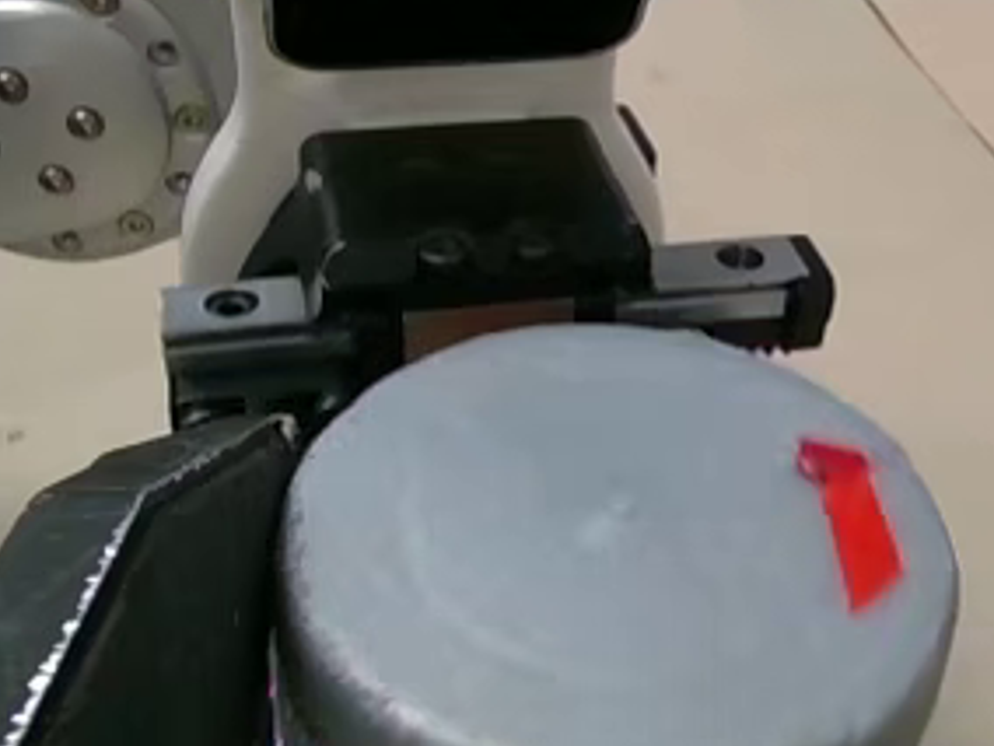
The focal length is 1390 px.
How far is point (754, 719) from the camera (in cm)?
8.2
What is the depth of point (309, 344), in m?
0.142
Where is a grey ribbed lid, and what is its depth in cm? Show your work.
Position in the image: (575, 646)
Edges: (285, 577), (951, 635)
Size in pixels = sqrt((951 - 285)**2 + (635 - 577)**2) = 669 px
Physical size ~ 4.3 cm
Distance from the camera = focal length * physical size / size in pixels = 1390 * 4.3 / 669 = 8.9 cm
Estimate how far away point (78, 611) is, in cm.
6.6
